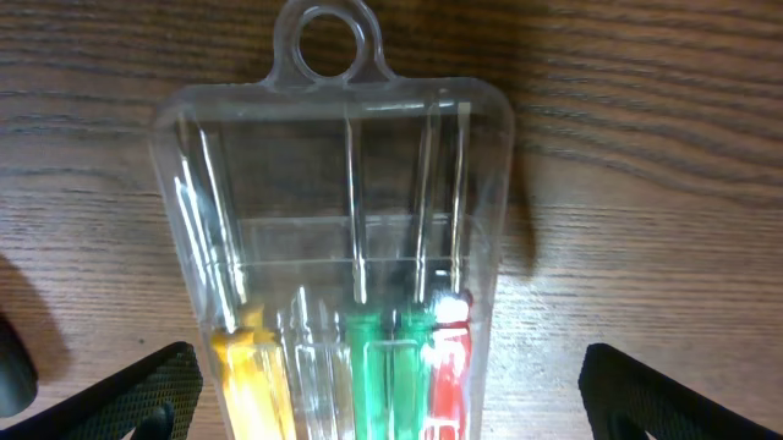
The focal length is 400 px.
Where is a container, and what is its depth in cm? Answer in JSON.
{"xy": [333, 176], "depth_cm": 9.9}
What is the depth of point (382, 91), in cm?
9.1
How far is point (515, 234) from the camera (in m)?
0.107
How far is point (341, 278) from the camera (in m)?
0.105
